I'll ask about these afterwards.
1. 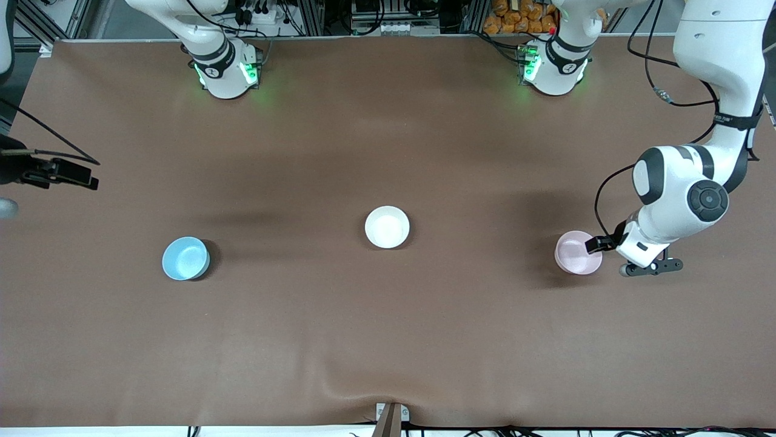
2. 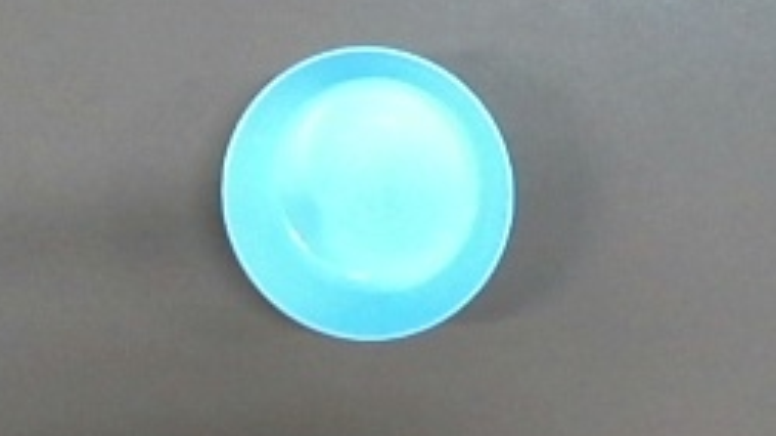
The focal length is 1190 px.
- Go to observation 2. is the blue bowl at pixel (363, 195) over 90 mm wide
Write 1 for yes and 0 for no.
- 1
